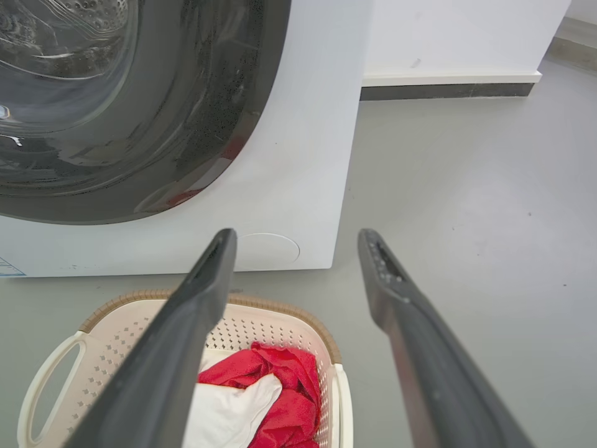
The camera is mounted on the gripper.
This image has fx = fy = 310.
Need to know the nearer one: the laundry basket located at <125, 330> or the spot at <386, 316>.
The spot at <386, 316>.
Need to know the nearer one: the spot at <183, 395> or the spot at <226, 405>.
The spot at <183, 395>.
Need to know the nearer one: the spot at <244, 353> or the spot at <431, 266>.
The spot at <244, 353>.
In this image, is the spot at <365, 359> over 9 inches away from the camera? (yes/no)
Yes
